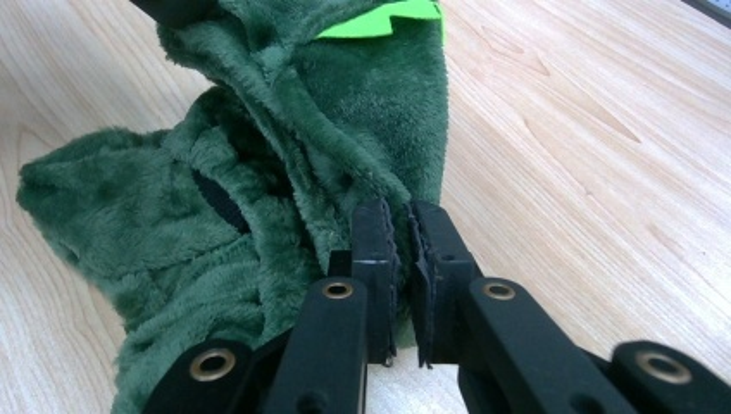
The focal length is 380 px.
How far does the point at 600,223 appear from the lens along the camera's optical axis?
0.657 feet

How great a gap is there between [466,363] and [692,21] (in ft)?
1.289

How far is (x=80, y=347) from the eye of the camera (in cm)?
14.4

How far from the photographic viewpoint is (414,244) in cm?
8.6

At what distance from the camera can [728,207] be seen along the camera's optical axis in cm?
21.5

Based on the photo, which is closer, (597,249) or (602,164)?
(597,249)

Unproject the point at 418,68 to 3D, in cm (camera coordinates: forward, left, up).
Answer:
(9.5, -1.4, 3.5)

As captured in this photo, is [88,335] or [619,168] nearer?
[88,335]

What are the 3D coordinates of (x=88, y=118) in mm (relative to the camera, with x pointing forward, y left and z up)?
(198, 147, 47)

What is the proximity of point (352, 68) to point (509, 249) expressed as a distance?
0.427ft

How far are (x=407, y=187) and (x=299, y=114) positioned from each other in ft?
0.111

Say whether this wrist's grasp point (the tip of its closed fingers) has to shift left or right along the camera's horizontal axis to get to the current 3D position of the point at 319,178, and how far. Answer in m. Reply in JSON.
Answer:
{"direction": "left", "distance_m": 0.022}

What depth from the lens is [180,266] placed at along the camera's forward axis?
0.148 meters

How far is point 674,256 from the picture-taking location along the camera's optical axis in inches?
7.67

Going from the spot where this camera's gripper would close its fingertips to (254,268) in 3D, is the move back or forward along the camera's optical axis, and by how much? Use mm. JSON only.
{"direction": "forward", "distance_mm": 35}

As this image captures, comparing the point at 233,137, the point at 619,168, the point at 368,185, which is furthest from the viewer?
the point at 619,168

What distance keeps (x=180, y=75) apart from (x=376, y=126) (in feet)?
0.578

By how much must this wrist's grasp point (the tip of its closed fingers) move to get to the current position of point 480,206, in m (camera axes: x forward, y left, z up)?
(0.085, -0.052, 0.007)

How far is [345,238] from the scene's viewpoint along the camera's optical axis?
10.6cm

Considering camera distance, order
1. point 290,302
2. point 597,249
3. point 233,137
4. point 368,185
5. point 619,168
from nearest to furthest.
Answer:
point 368,185 < point 290,302 < point 233,137 < point 597,249 < point 619,168

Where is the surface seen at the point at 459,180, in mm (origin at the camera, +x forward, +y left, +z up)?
(204, -51, 14)

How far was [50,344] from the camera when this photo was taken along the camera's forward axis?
144mm

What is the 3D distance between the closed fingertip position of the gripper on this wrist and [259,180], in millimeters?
75

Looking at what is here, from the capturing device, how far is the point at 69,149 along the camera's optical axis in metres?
0.160

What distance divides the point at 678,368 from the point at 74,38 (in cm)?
30.6

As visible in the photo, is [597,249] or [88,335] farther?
[597,249]

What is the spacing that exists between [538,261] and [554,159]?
0.225 ft
